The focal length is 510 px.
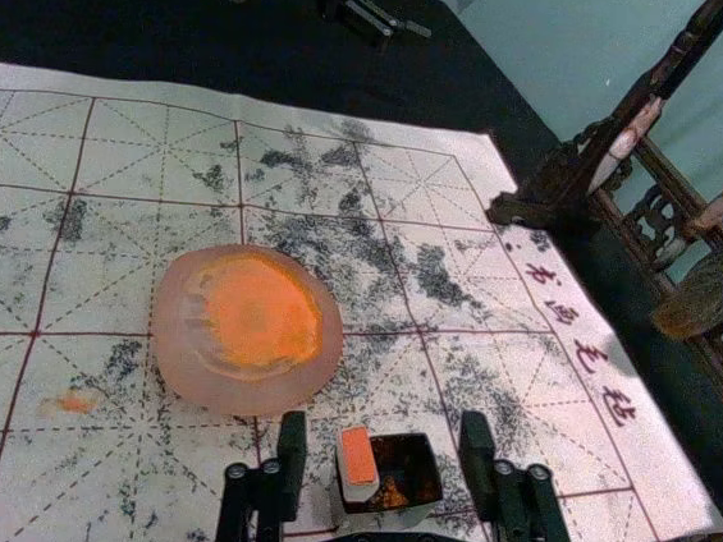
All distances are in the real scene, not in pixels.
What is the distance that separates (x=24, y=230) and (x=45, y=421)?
4.50 inches

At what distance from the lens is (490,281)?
35.4cm

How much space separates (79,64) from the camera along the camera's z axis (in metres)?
0.384

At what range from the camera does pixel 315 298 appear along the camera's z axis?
0.908 feet

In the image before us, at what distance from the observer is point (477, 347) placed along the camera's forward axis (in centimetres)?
30.5

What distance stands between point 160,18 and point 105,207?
0.887 feet

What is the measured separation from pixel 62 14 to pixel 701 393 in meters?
0.579

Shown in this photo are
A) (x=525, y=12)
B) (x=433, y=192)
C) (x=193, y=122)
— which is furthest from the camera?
(x=525, y=12)

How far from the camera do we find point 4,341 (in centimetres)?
22.6

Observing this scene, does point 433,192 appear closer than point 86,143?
No

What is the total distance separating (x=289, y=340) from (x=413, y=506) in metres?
0.102

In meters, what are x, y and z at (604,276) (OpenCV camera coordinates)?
(0.193, 0.005, 0.398)

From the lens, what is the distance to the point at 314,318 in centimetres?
26.8

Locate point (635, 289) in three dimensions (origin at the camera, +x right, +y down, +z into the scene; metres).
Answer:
(0.216, 0.015, 0.396)

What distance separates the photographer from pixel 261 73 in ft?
1.503

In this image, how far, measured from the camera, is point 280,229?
32.7cm

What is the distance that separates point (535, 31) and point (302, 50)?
0.962 ft

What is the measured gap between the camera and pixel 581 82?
536 millimetres

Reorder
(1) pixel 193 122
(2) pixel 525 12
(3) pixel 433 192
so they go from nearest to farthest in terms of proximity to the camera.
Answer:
(1) pixel 193 122 < (3) pixel 433 192 < (2) pixel 525 12

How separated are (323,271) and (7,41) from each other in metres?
0.308

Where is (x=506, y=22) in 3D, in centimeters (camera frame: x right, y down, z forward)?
(19.0, -32.7, 65.9)

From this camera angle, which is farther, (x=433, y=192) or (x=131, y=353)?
(x=433, y=192)

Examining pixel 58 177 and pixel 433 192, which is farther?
pixel 433 192
